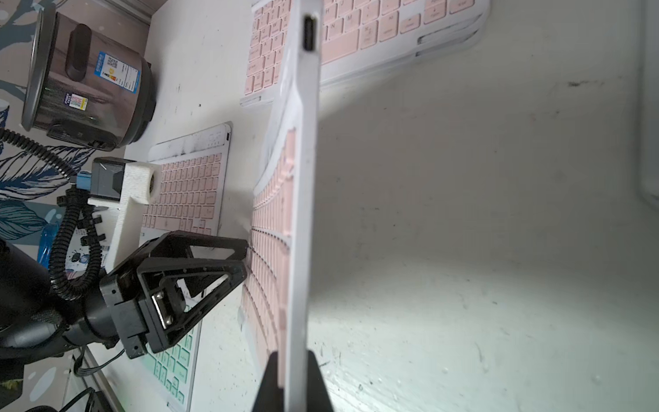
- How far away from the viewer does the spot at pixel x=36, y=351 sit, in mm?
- 208 millimeters
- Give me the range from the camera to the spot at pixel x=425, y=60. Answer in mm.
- 220 millimeters
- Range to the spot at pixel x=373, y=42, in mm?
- 232 millimeters
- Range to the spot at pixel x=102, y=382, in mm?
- 485 millimeters
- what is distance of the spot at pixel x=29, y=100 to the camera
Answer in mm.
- 385 millimeters
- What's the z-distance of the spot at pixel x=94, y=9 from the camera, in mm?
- 586 millimeters
